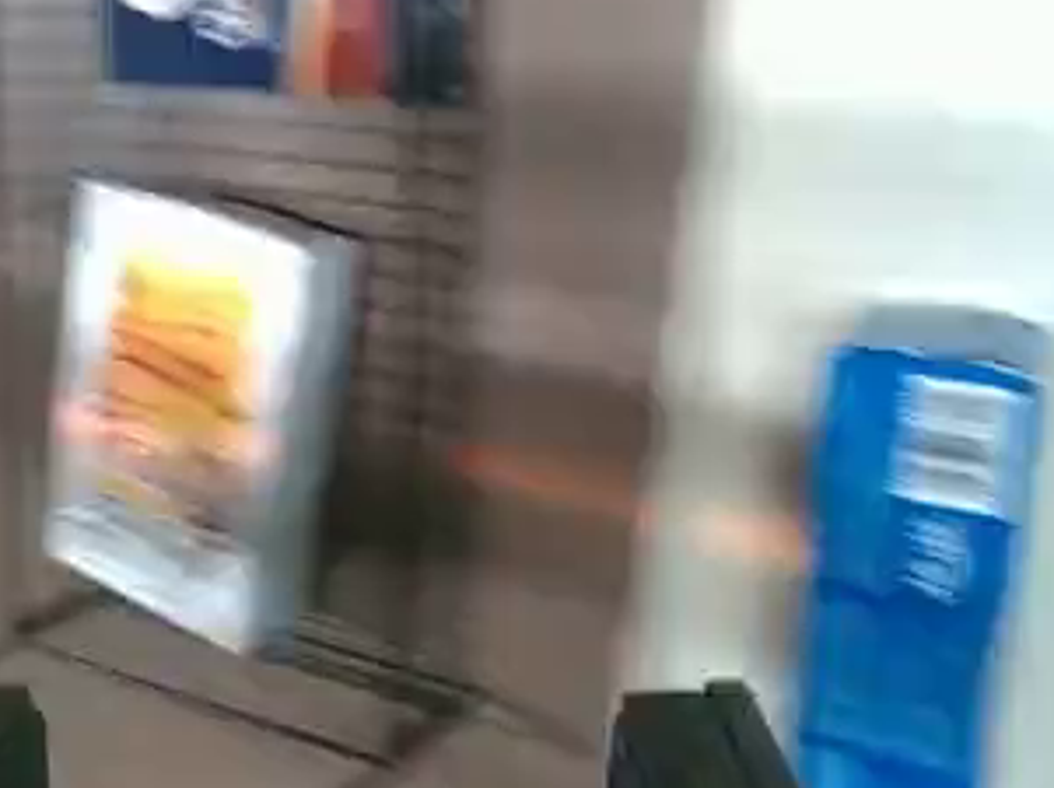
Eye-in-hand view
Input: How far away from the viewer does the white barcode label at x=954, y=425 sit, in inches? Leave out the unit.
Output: 13.7
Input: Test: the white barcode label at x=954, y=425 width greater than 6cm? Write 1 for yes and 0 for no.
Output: 0
